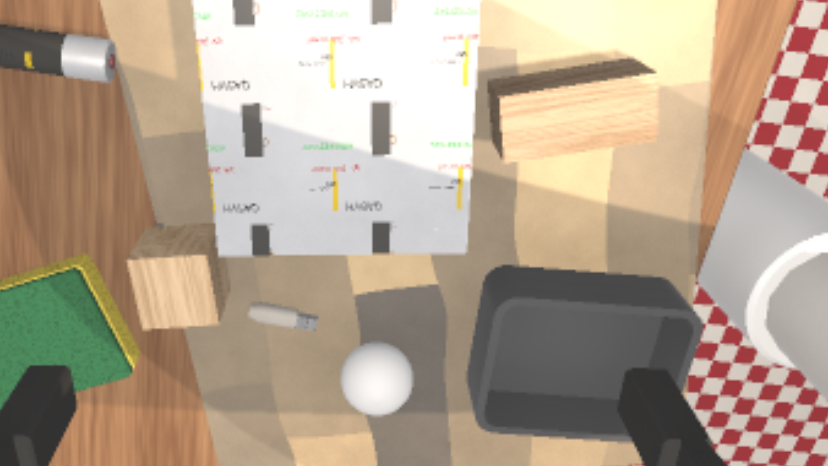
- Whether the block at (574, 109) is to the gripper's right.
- Yes.
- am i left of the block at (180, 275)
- No.
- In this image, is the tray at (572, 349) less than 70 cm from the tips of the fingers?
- Yes.
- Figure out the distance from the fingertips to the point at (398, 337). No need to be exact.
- 34 cm.
